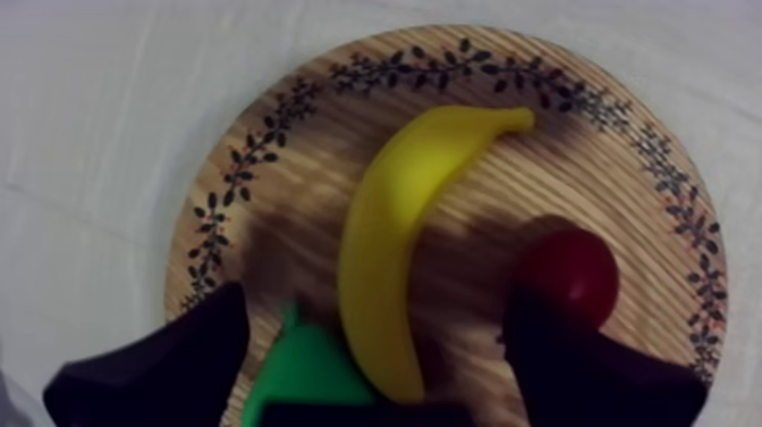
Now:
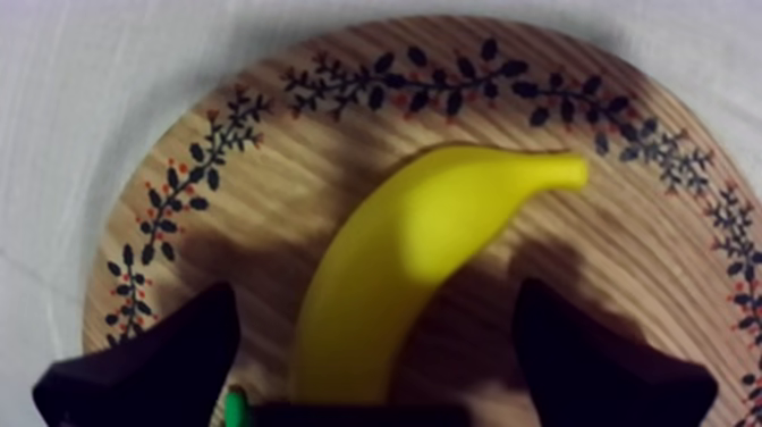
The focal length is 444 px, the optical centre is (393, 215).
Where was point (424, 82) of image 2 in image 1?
[423, 68]
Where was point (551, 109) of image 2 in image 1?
[508, 81]
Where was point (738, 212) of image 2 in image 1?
[658, 144]
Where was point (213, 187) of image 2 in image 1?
[281, 145]
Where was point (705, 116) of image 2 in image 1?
[628, 80]
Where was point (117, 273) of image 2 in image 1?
[202, 215]
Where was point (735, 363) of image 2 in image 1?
[677, 262]
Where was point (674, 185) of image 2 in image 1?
[602, 126]
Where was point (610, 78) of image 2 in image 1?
[548, 57]
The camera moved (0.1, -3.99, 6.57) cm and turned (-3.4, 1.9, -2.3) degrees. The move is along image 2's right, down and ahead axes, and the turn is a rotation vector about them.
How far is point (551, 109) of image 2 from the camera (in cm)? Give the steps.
Match in image 1: (508, 81)
Lens distortion: too large to triangulate
Depth ≈ 13.0 cm
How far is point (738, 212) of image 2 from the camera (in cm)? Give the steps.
Match in image 1: (658, 144)
Lens distortion: too large to triangulate
Depth ≈ 12.3 cm
